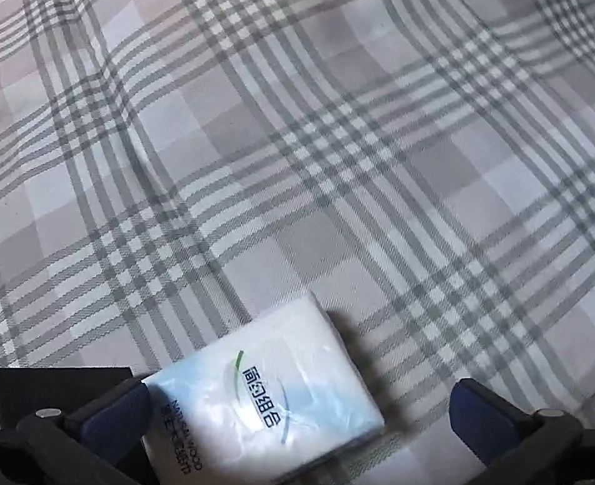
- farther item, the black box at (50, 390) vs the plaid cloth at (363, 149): The plaid cloth.
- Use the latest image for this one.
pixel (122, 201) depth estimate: 19.9 centimetres.
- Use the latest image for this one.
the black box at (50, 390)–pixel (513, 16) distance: 28.8 centimetres.
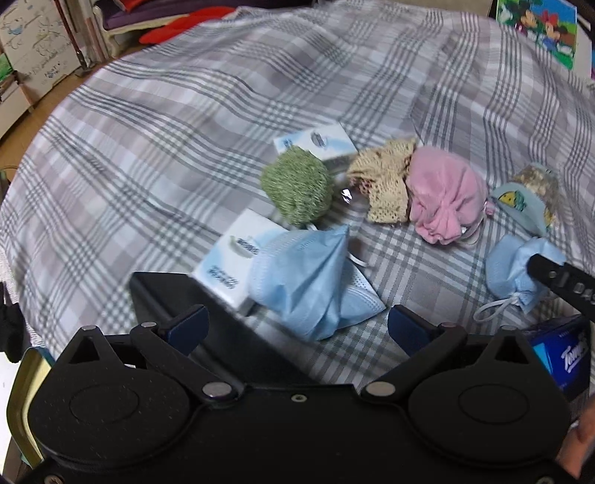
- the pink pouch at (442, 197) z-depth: 19.8 centimetres.
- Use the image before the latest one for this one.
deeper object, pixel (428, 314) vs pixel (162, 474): Pixel (428, 314).
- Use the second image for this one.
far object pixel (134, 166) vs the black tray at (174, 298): Pixel (134, 166).
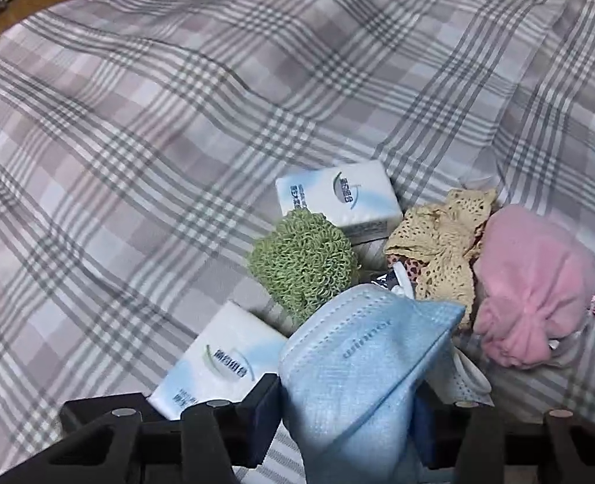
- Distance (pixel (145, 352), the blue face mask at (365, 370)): 17.6 centimetres.
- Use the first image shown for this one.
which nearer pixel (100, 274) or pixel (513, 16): Pixel (100, 274).
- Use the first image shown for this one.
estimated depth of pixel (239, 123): 21.7 centimetres.
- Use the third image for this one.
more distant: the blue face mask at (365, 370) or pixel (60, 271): Pixel (60, 271).
